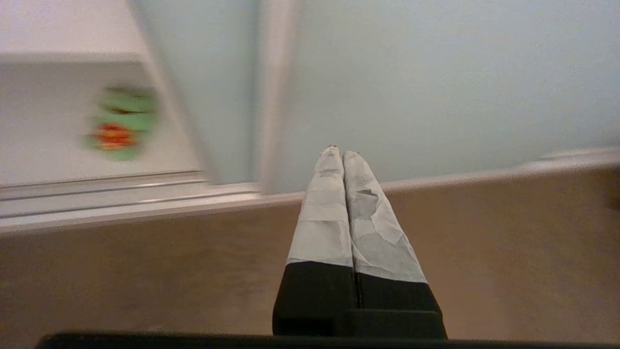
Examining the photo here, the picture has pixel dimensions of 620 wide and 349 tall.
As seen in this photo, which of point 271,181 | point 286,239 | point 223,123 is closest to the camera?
point 223,123

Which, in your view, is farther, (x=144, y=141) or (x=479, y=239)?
(x=479, y=239)

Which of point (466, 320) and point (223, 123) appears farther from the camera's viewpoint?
point (466, 320)

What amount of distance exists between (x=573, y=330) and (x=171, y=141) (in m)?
1.34

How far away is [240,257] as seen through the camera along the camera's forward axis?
0.86 meters

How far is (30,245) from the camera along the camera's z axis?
2.445 ft

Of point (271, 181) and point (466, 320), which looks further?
point (466, 320)

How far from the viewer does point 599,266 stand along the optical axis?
3.574 ft

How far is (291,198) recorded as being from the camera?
0.83m

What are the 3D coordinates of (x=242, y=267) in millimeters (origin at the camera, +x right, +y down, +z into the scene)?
(-192, 253, 856)

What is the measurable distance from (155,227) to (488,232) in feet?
3.48

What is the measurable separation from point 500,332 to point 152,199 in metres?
1.06

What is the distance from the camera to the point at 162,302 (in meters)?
0.79

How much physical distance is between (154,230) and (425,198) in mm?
854

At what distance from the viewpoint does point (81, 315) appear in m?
0.74

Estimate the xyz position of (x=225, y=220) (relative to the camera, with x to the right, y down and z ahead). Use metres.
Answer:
(-0.246, 0.130, 0.886)

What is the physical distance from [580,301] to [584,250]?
0.622ft

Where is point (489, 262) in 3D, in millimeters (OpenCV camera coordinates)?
(588, 292, 1030)

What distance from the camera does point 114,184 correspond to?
784mm

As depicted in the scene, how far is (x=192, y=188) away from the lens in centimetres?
82.7

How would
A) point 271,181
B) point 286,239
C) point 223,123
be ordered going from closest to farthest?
point 223,123 < point 271,181 < point 286,239

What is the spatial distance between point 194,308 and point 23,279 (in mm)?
404

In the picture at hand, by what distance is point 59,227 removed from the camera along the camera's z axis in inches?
29.05
